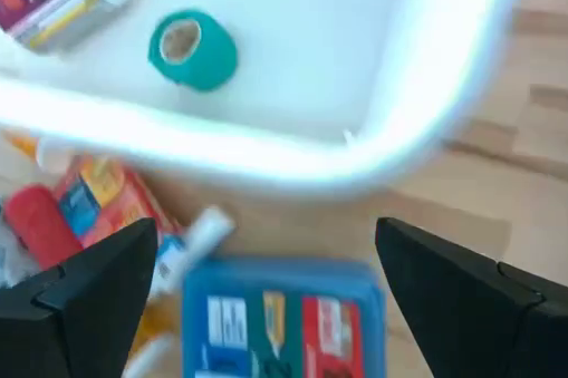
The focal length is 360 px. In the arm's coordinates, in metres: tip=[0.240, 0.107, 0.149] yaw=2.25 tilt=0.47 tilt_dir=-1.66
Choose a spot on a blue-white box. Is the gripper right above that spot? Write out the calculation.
Blue-white box: pixel (271, 318)
Where the gripper would land: (335, 194)
Offset right in the picture: about -0.035 m
Offset up in the picture: about -0.078 m
Picture right, in the arm's axes = (cos(yaw), sin(yaw)) = (cos(2.25), sin(2.25)) = (-0.628, 0.778)
Picture up, in the arm's axes = (-sin(yaw), cos(yaw)) = (-0.778, -0.628)
Move = offset right * picture right + offset up * picture up = -0.035 * (-0.628, 0.778) + (-0.078) * (-0.778, -0.628) = (0.083, 0.022) m
New position = tip + move = (0.240, 0.107) + (0.083, 0.022) = (0.323, 0.129) m
Length of the move = sqrt(0.083^2 + 0.022^2) = 0.086 m
Lined up (within 0.02 m)? 0.086 >= 0.02, so no
